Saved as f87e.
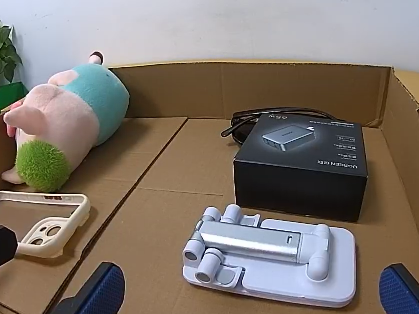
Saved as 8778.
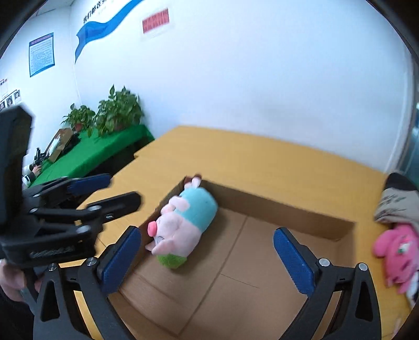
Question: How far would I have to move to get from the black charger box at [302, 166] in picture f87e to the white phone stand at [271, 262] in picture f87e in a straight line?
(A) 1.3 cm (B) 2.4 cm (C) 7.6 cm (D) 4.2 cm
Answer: C

